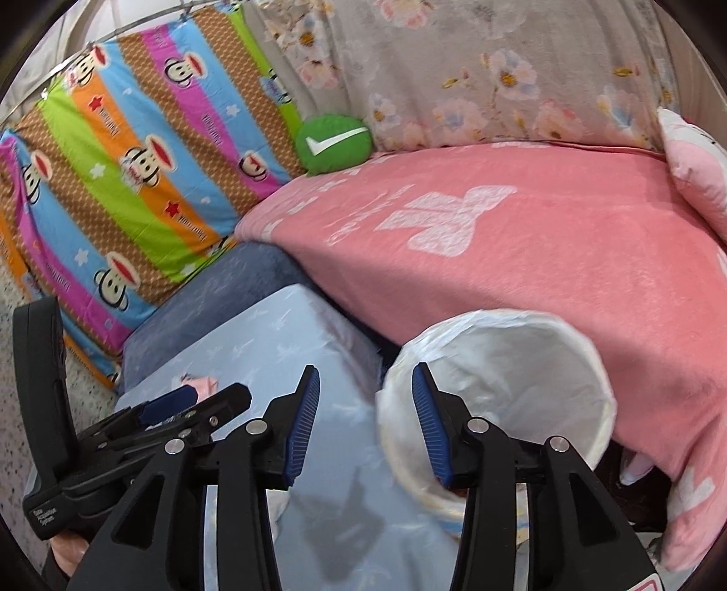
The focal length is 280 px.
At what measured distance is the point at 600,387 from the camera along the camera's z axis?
0.651ft

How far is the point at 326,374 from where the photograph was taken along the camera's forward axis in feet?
1.240

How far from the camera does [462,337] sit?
13.33 inches

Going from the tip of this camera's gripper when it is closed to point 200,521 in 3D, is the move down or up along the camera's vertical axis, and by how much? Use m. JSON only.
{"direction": "down", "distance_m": 0.027}

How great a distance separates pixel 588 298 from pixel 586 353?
70mm

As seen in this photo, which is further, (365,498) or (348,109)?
(348,109)

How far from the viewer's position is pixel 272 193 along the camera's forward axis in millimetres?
1157

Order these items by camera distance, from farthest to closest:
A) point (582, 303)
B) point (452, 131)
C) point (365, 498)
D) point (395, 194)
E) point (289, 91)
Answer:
point (289, 91)
point (452, 131)
point (395, 194)
point (582, 303)
point (365, 498)

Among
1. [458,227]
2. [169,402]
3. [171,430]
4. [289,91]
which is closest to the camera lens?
[171,430]

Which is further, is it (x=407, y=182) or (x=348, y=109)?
(x=348, y=109)

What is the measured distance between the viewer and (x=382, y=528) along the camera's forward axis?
0.201 metres

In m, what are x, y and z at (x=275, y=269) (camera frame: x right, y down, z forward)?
(-0.282, -0.115, 0.852)

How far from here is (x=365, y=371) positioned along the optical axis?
0.449 m

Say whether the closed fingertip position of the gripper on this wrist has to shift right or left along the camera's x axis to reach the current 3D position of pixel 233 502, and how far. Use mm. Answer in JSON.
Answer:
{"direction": "left", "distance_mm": 33}

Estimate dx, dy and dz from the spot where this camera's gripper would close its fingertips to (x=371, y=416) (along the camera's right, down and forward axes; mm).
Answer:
(7, 91, 180)

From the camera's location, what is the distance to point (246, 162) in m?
1.005

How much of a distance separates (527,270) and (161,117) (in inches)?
48.21

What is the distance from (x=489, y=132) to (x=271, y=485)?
105.2 centimetres

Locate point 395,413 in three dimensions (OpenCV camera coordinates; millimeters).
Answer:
(32, 114, 285)

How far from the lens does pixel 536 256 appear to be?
0.339 meters

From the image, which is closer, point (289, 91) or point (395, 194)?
point (395, 194)

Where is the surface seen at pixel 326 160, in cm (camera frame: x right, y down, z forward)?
(-17.5, -65.7, 114.5)

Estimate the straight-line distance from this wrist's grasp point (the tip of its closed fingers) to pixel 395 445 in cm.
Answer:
16.1

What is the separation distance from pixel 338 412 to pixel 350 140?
1175 millimetres

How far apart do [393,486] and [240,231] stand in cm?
111.5

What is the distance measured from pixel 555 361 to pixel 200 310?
87.1 cm

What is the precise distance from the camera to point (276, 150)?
109.9 centimetres
